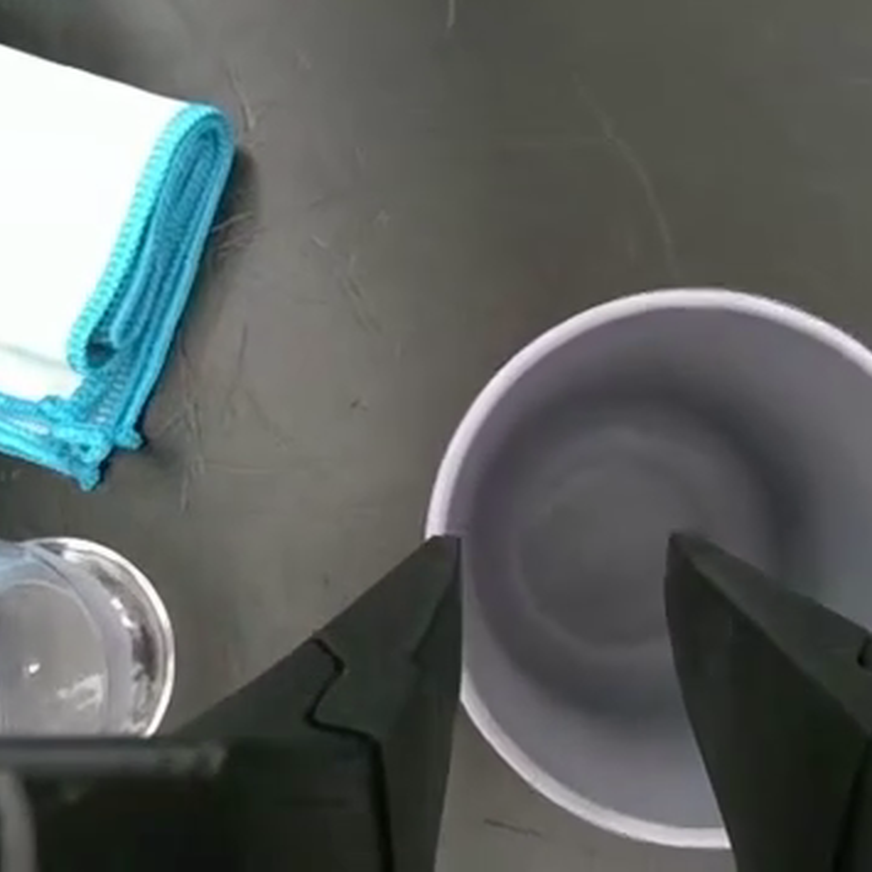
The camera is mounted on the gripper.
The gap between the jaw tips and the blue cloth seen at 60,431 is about 14.5 cm.
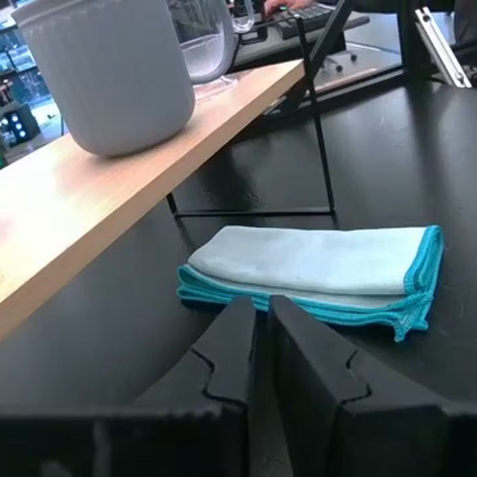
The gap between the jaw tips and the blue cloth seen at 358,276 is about 20.8 cm.
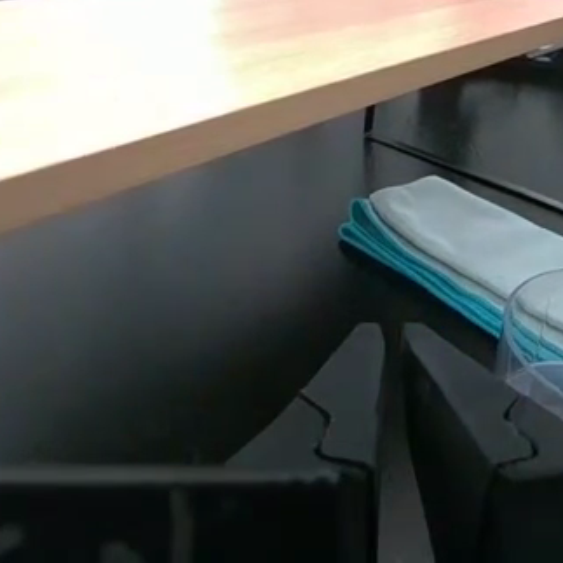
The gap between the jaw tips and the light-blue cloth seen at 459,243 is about 24.3 cm.
